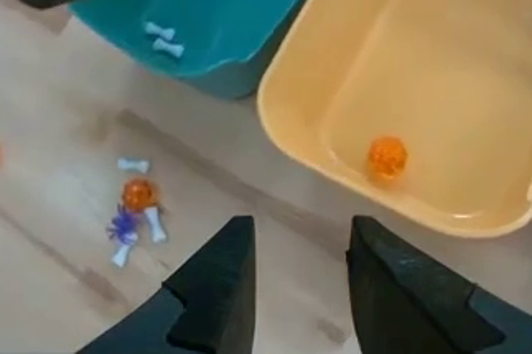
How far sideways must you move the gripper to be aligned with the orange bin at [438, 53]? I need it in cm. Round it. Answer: Around 10 cm to the right.
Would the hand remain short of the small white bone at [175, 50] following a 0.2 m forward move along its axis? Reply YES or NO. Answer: YES
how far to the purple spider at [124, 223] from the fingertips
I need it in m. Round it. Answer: Around 0.28 m to the purple spider at [124, 223].
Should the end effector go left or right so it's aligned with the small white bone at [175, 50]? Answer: Left, I think.
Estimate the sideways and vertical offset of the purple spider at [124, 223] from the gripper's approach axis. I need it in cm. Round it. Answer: It's 11 cm to the left and 12 cm down.
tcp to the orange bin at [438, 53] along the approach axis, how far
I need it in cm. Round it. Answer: 24 cm.
